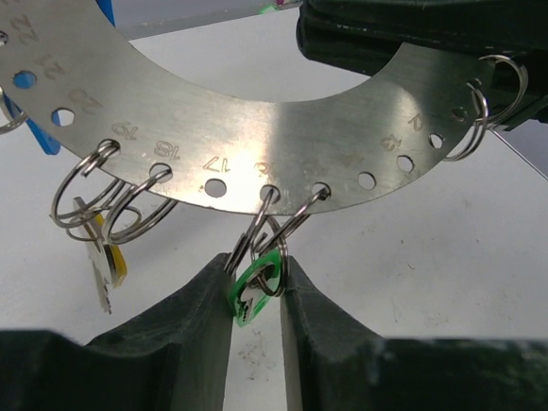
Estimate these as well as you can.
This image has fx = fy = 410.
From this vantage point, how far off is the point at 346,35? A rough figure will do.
Approximately 11cm

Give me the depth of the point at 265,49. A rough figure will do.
Approximately 54cm

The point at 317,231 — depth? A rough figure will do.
Approximately 39cm

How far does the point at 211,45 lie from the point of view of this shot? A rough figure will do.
Approximately 51cm

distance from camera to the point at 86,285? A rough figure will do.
Approximately 29cm

